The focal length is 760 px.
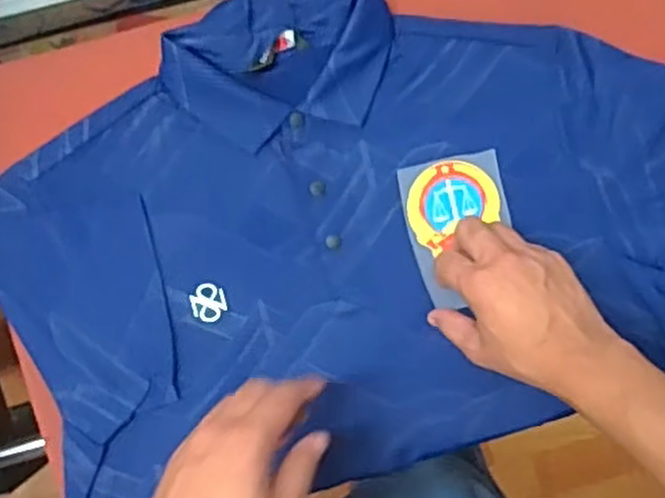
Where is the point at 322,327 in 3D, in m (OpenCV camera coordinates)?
(-0.008, 0.065, 0.625)

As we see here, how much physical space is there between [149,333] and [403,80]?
292mm

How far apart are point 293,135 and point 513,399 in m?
0.275

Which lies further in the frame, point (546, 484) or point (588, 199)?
point (546, 484)

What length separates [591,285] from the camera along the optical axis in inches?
24.35

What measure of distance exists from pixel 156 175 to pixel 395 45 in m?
0.221

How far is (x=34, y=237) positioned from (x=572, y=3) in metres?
0.488

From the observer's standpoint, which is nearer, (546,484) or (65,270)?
(65,270)

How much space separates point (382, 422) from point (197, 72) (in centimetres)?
31.9

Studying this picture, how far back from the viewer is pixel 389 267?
62.1 cm

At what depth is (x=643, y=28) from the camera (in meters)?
0.641

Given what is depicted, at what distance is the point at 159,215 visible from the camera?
621 millimetres

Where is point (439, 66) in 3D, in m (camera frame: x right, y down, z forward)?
(0.089, -0.151, 0.630)

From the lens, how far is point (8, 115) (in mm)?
659

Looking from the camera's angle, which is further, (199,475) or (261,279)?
(261,279)

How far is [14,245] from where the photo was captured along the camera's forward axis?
0.609 metres

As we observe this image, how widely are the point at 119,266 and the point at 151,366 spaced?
0.278 feet

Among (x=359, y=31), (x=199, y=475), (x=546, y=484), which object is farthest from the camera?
(x=546, y=484)

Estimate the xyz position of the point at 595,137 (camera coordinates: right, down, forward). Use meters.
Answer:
(0.218, -0.092, 0.625)

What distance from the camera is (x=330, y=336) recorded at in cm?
62.4

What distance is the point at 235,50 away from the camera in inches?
23.87

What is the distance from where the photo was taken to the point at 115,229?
61.8 cm

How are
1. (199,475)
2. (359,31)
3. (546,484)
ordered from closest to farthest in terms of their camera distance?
(199,475)
(359,31)
(546,484)
